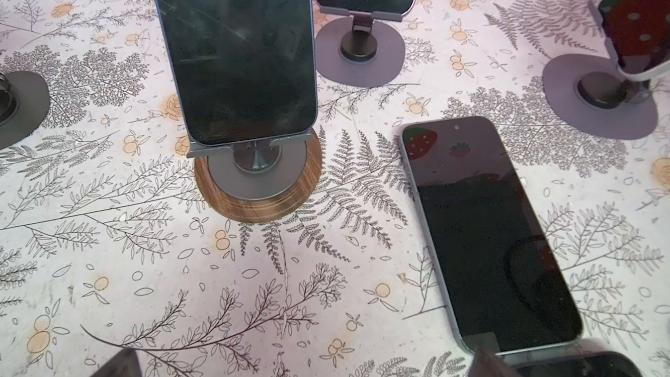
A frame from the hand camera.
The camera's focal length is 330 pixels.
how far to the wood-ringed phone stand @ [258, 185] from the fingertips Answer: Looks like 0.147 m.
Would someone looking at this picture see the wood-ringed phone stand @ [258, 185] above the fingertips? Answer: Yes.
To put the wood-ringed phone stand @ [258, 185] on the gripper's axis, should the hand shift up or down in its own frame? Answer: The gripper should go down.
